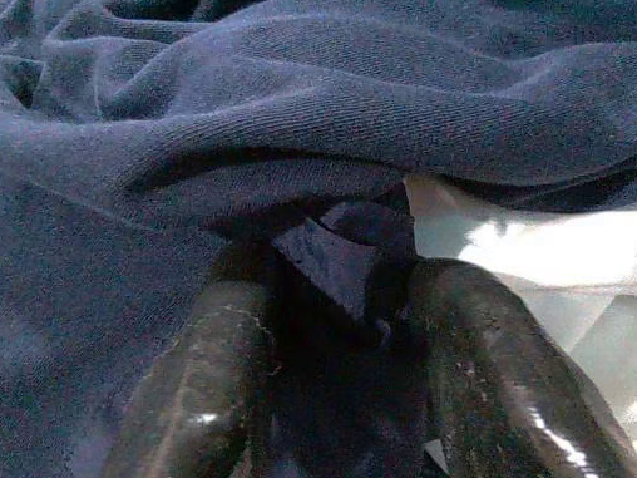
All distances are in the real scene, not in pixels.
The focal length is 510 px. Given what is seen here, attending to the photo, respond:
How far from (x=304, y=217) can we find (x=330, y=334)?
2.5 centimetres

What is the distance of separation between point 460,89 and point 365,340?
50 millimetres

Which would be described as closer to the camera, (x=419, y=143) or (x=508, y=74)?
(x=419, y=143)

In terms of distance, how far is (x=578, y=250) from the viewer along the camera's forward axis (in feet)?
0.405

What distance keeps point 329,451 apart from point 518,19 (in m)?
0.102

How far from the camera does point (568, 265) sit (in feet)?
0.403

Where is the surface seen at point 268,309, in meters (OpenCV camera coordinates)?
(-0.008, 0.011, 0.078)

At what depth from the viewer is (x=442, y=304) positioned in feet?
0.255

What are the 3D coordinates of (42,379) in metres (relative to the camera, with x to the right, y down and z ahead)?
(-0.058, 0.030, 0.106)

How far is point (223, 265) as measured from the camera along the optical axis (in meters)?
0.084

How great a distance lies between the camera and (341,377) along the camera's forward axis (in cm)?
9.9

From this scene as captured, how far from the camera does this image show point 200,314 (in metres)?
0.071

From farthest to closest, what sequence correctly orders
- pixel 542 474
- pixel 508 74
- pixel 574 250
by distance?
pixel 574 250
pixel 508 74
pixel 542 474

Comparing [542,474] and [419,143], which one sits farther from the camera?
[419,143]

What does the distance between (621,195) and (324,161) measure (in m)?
0.080

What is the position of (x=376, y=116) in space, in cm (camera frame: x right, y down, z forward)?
(0.8, -1.7, 7.2)

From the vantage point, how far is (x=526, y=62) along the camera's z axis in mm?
103

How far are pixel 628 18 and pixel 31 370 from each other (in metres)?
0.150

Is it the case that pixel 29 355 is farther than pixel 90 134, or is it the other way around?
pixel 29 355

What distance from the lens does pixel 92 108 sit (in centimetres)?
10.9

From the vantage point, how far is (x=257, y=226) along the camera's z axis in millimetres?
88

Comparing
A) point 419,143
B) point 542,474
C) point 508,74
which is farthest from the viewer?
point 508,74

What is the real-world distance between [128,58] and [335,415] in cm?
8.6
